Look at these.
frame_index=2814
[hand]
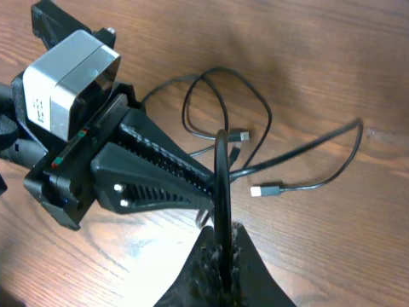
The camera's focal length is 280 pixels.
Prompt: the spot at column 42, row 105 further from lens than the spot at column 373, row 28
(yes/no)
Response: no

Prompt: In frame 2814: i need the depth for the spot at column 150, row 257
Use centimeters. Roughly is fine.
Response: 42 centimeters

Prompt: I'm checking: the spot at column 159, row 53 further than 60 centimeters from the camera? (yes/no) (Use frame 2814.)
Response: no

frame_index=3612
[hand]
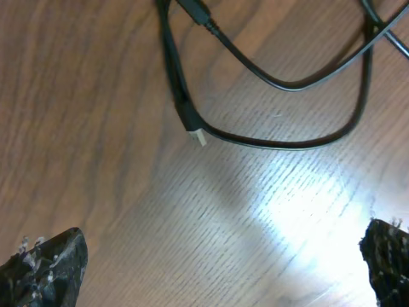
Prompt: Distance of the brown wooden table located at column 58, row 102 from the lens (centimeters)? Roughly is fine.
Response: 19 centimeters

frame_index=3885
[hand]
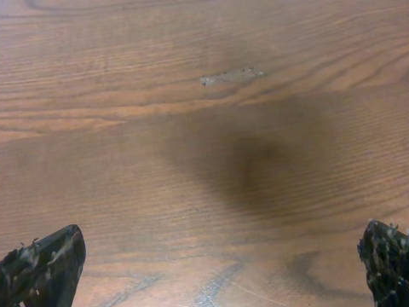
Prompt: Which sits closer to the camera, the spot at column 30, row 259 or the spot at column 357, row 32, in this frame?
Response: the spot at column 30, row 259

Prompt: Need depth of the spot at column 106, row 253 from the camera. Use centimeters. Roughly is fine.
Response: 29 centimeters

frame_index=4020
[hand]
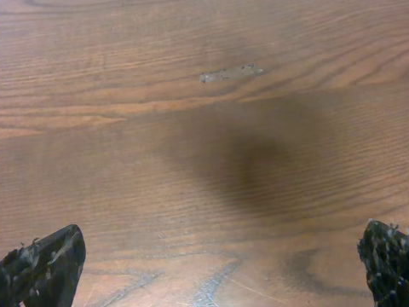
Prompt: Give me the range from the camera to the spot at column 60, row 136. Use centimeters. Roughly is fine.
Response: 35 centimeters

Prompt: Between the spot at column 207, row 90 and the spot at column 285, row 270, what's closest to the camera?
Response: the spot at column 285, row 270

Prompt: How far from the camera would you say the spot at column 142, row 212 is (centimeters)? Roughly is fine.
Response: 30 centimeters

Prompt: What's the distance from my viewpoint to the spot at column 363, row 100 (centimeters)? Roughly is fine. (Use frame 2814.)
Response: 37 centimeters

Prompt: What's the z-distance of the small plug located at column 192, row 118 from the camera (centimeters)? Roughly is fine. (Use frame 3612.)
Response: 20 centimeters

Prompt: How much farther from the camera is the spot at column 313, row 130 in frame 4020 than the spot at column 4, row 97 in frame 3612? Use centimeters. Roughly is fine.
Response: 13 centimeters

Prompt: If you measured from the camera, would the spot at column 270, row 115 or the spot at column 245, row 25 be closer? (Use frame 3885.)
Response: the spot at column 270, row 115

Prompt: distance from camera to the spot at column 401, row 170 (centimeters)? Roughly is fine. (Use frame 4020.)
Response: 29 centimeters

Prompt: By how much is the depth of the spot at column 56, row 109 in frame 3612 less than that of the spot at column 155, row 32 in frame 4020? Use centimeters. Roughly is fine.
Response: 20 centimeters

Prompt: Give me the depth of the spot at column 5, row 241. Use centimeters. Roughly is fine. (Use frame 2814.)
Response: 48 centimeters

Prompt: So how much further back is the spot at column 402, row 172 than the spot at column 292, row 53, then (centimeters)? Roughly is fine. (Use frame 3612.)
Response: 4 centimeters

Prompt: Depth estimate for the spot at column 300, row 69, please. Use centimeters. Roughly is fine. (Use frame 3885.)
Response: 36 centimeters

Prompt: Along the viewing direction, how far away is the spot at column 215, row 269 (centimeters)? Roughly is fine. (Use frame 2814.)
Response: 6 centimeters

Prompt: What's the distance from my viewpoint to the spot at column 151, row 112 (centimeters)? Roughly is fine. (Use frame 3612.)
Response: 20 centimeters

